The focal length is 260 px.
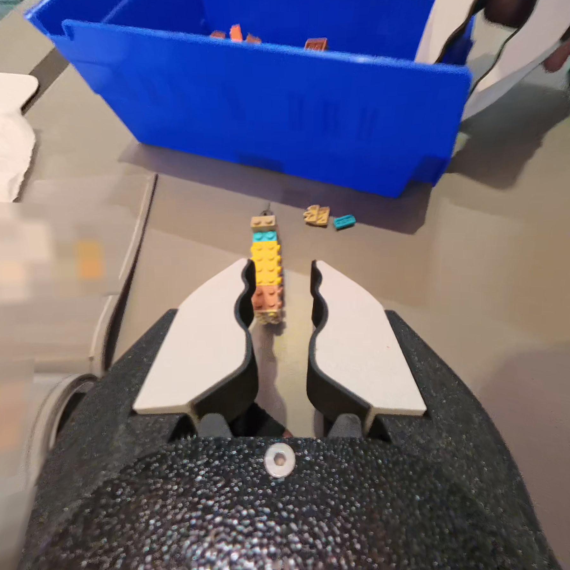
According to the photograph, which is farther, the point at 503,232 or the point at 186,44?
the point at 503,232

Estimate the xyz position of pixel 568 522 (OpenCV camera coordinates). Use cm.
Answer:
(14.6, 12.3, 13.2)

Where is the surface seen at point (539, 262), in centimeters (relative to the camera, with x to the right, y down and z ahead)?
(18.3, -1.6, 18.6)

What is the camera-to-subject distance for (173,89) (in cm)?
18.2

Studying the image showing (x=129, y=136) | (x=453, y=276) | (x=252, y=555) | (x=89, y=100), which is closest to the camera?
(x=252, y=555)

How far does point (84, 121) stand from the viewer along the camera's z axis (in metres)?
0.286

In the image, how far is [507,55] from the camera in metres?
0.162

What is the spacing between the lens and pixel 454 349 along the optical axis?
0.553 ft

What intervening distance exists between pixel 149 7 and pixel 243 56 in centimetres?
19.2

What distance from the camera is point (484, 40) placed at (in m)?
0.285

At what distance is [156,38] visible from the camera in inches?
5.96

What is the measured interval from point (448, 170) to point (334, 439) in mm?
253

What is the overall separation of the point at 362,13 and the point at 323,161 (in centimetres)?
19.0

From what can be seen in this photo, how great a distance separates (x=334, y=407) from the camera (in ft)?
0.227

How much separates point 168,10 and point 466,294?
1.249ft

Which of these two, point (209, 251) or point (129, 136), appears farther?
point (129, 136)

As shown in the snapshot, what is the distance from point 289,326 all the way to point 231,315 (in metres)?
0.098

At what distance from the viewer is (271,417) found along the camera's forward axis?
0.530 feet

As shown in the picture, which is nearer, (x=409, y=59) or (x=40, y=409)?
(x=40, y=409)

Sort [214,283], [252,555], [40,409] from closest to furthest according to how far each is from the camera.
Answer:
1. [252,555]
2. [214,283]
3. [40,409]

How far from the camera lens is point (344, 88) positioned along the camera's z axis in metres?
0.143

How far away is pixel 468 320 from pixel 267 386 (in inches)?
5.63

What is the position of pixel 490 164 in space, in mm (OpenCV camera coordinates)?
(177, -103, 222)
